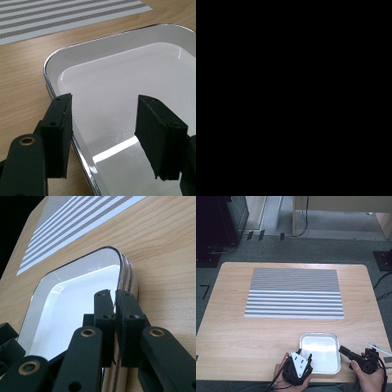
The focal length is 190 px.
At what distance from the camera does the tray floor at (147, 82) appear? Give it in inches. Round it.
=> 7 inches
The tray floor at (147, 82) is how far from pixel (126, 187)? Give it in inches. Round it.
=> 4 inches
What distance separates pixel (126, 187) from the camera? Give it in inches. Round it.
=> 5 inches
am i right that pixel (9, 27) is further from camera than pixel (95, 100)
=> Yes
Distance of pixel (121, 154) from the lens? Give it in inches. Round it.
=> 5 inches
